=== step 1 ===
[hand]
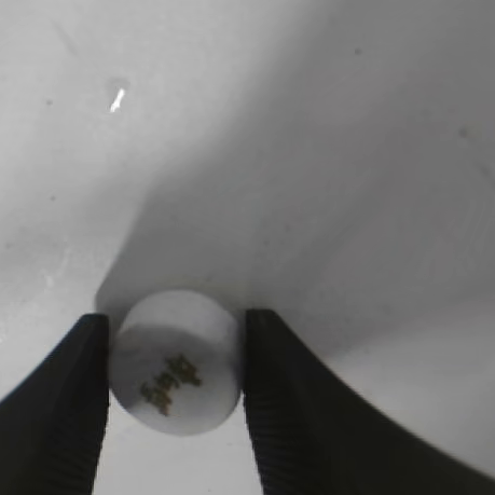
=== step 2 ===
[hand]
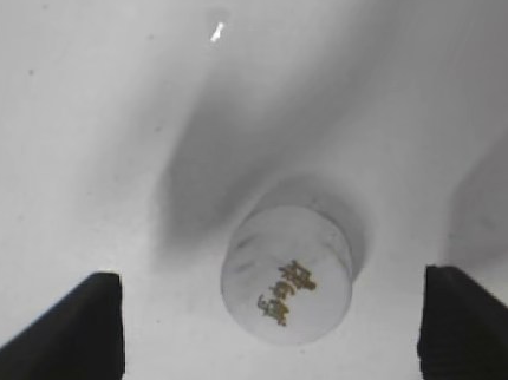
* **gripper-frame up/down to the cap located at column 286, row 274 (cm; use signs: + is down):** -0.6
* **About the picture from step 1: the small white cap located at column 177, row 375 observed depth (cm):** 10.6
